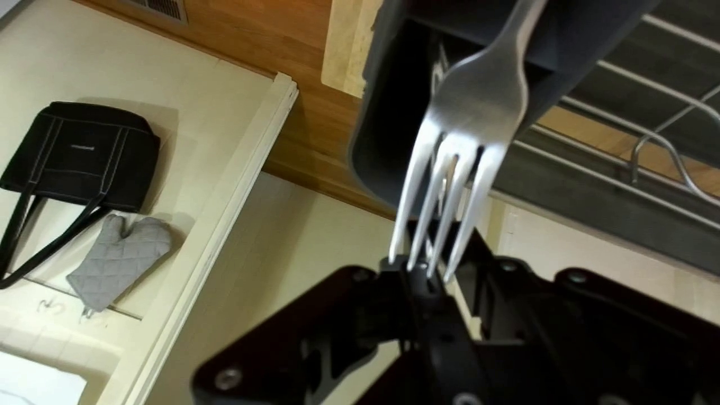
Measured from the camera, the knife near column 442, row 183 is 143 millimetres away.
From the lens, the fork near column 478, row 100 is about 126 millimetres away.
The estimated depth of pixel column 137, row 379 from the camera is 1300 millimetres.
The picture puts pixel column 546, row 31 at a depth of 117 millimetres.
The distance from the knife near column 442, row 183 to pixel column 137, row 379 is 1484 millimetres.
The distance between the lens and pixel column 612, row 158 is 264 millimetres.
